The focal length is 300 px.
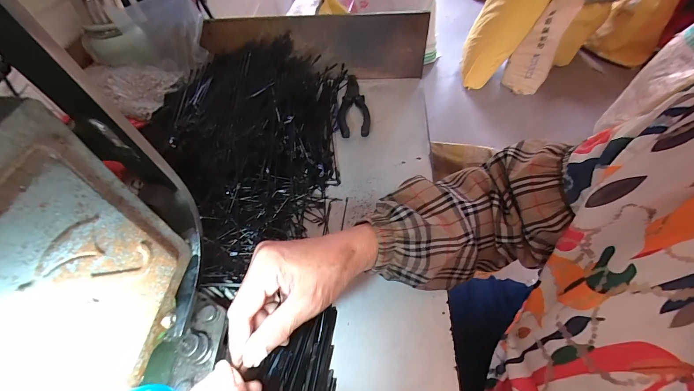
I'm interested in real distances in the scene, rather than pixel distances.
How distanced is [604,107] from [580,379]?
234.5 centimetres

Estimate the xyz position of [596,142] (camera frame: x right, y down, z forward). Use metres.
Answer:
(0.213, -0.045, 0.253)

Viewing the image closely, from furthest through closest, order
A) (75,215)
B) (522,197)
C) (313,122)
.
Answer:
(313,122) > (522,197) > (75,215)

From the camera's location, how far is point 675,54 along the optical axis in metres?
1.121

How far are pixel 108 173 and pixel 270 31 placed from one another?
481 millimetres

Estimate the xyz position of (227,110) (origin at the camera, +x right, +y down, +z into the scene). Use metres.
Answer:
(-0.163, -0.116, 0.404)

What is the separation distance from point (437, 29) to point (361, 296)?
237.3 centimetres

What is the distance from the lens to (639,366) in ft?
0.626

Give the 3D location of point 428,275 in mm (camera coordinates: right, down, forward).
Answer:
(77, 75, 279)

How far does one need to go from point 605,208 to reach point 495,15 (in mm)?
1743

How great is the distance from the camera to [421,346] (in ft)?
0.945

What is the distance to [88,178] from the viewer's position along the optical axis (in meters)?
0.128

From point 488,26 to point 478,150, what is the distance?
1228mm

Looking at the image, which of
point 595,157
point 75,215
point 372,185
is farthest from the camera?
point 372,185

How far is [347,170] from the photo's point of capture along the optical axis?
0.428 meters

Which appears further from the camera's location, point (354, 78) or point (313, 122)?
point (354, 78)

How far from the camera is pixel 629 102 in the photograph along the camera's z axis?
1.305 metres

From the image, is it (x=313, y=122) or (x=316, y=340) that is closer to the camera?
(x=316, y=340)

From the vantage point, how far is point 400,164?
1.423 feet

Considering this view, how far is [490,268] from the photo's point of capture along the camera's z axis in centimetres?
33.1

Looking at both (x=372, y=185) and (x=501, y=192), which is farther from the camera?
(x=372, y=185)

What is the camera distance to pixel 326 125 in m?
0.489

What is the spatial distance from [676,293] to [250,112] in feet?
1.420
